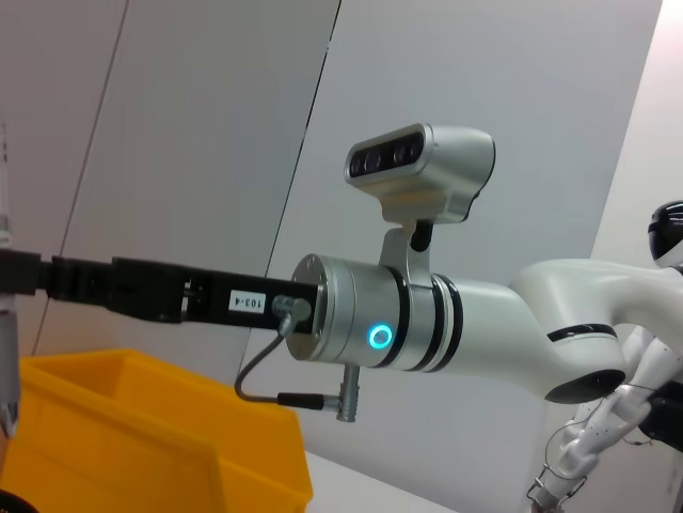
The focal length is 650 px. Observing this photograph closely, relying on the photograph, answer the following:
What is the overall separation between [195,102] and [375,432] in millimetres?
472

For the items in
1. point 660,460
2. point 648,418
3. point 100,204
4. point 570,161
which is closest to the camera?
point 100,204

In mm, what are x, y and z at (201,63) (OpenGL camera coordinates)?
(-128, 188, -627)

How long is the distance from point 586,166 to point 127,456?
620 millimetres

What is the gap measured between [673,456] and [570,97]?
5.530 feet

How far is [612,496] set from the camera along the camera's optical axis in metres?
2.275

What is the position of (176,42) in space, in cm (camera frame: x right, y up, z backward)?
(-14.1, 19.4, -58.3)

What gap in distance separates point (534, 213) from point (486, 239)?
6.6cm

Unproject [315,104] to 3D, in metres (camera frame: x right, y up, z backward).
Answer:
(-0.027, 0.214, -0.898)

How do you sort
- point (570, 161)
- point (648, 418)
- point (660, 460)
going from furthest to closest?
point (660, 460), point (648, 418), point (570, 161)

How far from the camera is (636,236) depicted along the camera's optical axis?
7.596 feet

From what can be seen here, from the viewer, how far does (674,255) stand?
1.893 metres

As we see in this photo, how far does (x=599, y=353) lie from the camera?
1.298 ft

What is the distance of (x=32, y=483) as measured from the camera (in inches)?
19.11

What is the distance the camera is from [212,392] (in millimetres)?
575

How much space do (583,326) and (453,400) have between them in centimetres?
44.1

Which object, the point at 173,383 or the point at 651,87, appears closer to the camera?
the point at 173,383

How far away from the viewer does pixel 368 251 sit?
0.863 m

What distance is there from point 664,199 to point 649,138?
0.223m

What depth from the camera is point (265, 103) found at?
2.516 ft

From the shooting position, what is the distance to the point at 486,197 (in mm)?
826

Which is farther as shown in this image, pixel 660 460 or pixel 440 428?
pixel 660 460

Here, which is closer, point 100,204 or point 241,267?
point 100,204
